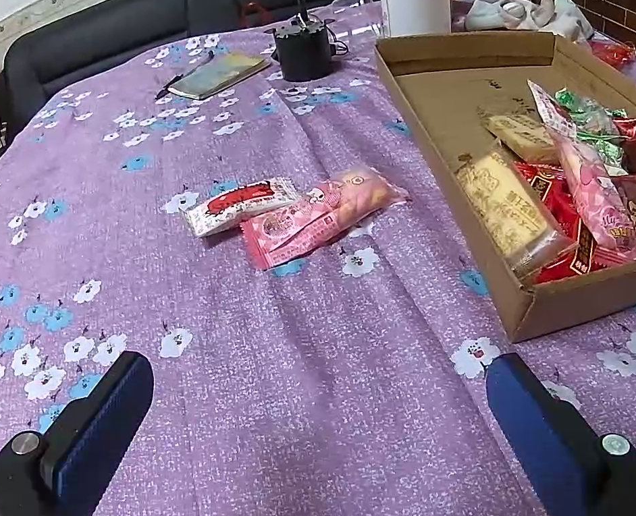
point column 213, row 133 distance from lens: 34.4 cm
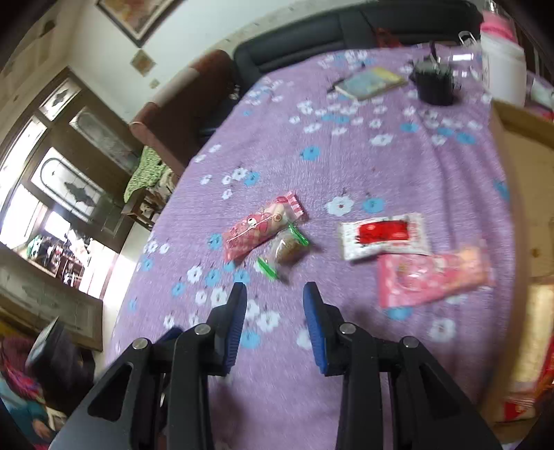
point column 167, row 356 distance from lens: 6.3 cm
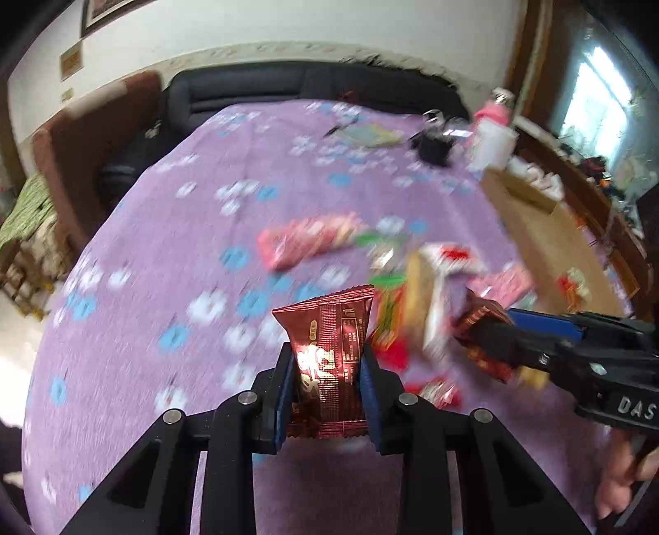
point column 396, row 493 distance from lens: 10.4 cm
